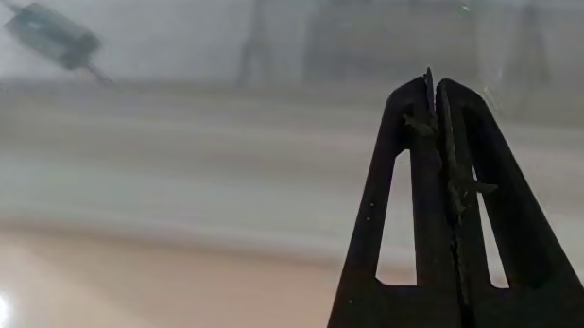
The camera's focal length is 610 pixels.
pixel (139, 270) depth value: 0.291 meters
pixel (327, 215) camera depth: 0.279 meters
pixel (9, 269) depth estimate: 0.305 meters
